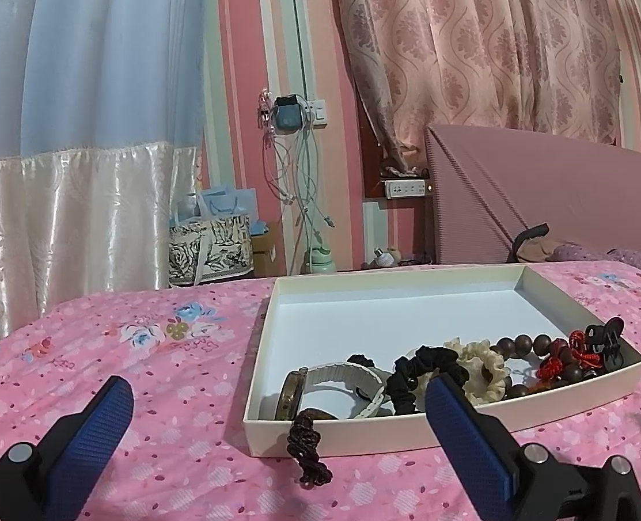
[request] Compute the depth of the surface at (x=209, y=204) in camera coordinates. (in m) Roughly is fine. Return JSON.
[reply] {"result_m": 1.12}
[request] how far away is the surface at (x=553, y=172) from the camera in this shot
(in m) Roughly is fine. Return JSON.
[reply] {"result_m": 1.16}
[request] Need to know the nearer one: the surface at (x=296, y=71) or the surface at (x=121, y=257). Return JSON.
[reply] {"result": "surface at (x=121, y=257)"}
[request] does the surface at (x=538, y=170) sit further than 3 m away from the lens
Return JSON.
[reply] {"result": false}
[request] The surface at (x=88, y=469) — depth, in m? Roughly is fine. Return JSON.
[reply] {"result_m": 0.06}
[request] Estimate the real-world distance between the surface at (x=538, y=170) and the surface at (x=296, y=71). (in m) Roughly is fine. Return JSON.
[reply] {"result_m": 0.96}
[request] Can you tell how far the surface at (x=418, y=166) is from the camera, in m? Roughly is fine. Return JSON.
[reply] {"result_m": 1.20}
